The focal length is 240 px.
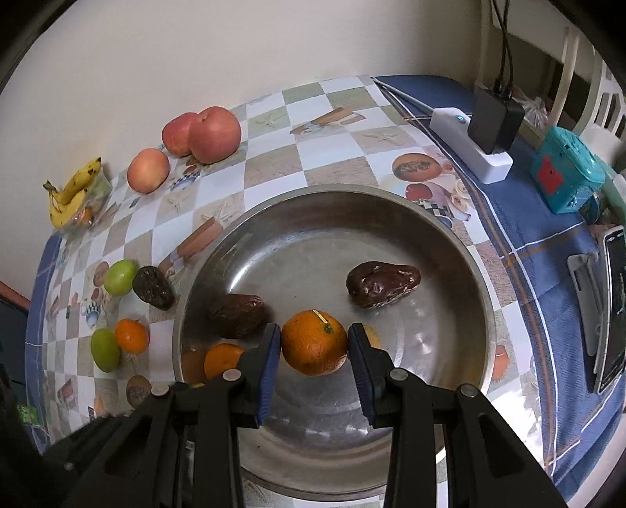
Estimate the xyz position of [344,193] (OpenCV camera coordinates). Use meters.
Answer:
(0.026, -0.060, 0.185)

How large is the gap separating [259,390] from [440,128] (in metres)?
0.317

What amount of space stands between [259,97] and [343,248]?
346 mm

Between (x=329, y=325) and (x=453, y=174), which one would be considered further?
(x=453, y=174)

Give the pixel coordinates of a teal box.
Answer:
(567, 176)

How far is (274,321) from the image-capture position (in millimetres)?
186

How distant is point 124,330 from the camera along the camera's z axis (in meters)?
0.174

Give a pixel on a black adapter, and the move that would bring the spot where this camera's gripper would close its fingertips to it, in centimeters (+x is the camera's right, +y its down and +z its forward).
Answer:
(490, 127), offset (17.5, -17.6, 2.7)

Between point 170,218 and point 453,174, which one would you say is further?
point 170,218

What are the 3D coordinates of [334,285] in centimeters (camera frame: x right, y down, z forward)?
(1.8, 1.3, 18.8)

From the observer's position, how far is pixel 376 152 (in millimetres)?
224

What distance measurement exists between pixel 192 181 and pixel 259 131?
0.401ft

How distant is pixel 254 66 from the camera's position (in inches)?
11.45

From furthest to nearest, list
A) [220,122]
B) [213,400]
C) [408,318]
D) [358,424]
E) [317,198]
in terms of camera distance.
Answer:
[220,122]
[317,198]
[408,318]
[358,424]
[213,400]

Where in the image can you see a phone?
(612, 308)

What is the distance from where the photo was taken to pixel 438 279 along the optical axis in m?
0.164

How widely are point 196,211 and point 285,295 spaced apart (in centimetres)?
14.8

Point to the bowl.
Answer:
[462,250]

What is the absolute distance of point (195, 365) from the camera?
0.161 m

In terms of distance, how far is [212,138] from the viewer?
248 mm

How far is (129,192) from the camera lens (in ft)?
1.088
